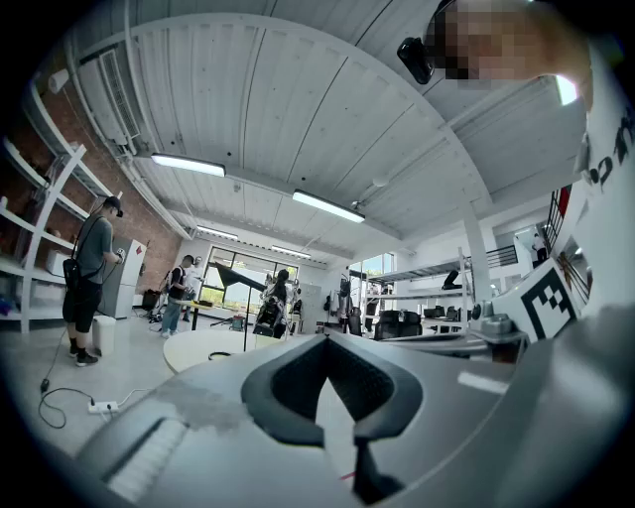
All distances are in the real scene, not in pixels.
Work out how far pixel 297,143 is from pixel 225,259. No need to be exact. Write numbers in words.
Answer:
four hundred fifty-one centimetres
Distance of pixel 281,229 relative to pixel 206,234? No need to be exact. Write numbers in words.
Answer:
two hundred ninety-eight centimetres
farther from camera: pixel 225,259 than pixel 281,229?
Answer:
yes
